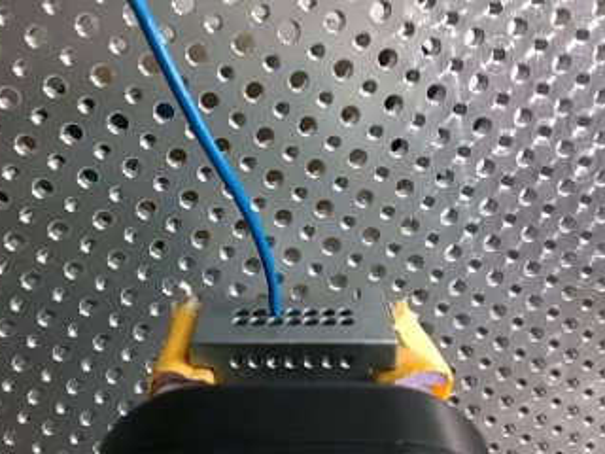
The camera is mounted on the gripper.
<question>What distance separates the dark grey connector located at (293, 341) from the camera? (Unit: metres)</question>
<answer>0.114 metres</answer>
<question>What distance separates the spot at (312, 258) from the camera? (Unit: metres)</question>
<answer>0.280 metres</answer>
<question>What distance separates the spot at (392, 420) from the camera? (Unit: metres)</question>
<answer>0.078 metres</answer>
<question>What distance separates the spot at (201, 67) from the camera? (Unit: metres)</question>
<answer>0.243 metres</answer>
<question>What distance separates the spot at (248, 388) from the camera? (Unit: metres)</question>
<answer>0.083 metres</answer>
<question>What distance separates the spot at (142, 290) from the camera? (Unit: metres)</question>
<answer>0.271 metres</answer>
